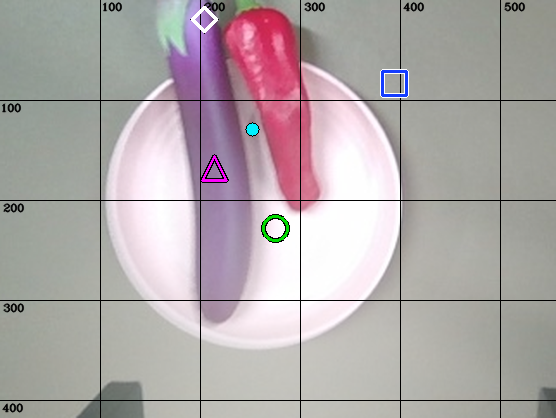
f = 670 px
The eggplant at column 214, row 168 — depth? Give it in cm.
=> 43.0
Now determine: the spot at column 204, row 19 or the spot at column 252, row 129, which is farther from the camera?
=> spot at column 252, row 129
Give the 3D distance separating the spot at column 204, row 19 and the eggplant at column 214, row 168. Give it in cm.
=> 9.1
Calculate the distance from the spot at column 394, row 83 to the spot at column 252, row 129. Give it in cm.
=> 10.2
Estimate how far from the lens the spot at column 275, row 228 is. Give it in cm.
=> 47.3
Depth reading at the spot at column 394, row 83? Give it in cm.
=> 45.0
